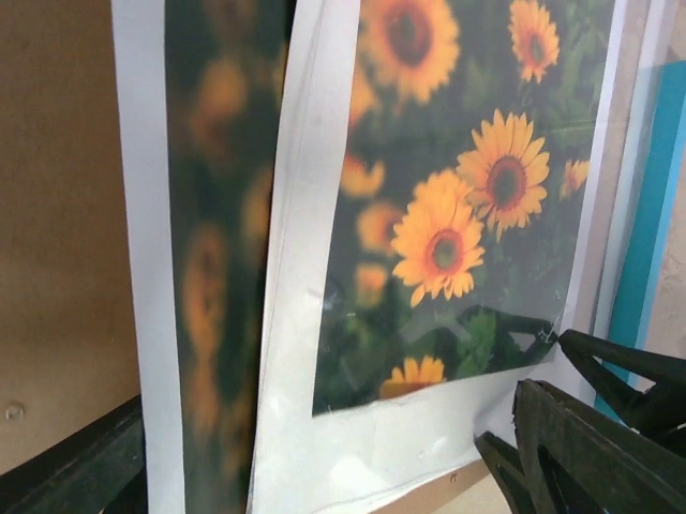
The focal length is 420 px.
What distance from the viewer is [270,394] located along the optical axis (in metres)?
0.150

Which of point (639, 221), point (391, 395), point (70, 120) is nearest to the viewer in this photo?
point (70, 120)

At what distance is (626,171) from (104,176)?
34.3 centimetres

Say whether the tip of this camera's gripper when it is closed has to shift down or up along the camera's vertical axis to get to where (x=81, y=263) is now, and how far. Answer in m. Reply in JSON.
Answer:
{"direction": "up", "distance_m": 0.032}

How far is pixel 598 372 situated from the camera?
0.871ft

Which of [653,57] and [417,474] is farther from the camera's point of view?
[653,57]

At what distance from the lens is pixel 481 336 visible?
22.3cm

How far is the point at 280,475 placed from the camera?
158mm

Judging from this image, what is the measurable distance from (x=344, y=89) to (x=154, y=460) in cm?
12.9

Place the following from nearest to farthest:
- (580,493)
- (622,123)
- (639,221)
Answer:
(580,493) < (622,123) < (639,221)

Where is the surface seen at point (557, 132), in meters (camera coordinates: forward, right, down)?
(0.238, 0.122, -0.072)

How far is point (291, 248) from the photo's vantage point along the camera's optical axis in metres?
0.147

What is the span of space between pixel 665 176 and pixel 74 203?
381 mm

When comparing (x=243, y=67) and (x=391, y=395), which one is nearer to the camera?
(x=243, y=67)

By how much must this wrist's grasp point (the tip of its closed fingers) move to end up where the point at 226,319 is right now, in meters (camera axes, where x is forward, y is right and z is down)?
(0.029, -0.036, -0.016)

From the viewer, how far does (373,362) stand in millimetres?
179

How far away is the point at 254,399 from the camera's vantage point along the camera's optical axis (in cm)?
14.7

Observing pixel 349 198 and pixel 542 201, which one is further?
pixel 542 201

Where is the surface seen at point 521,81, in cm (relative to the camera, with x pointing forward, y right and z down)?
(21.3, 9.1, -9.0)

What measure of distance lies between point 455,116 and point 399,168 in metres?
0.042

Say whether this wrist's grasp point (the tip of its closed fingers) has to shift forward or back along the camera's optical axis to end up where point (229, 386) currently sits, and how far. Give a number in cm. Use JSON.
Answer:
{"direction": "forward", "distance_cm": 3.4}

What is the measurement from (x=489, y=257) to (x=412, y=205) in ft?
0.209

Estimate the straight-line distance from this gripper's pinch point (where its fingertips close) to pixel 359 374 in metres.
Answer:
0.082

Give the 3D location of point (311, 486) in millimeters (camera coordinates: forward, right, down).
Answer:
(169, -13, 93)

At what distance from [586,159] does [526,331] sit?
11.5cm

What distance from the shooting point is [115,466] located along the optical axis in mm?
69

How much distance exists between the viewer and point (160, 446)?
0.084 meters
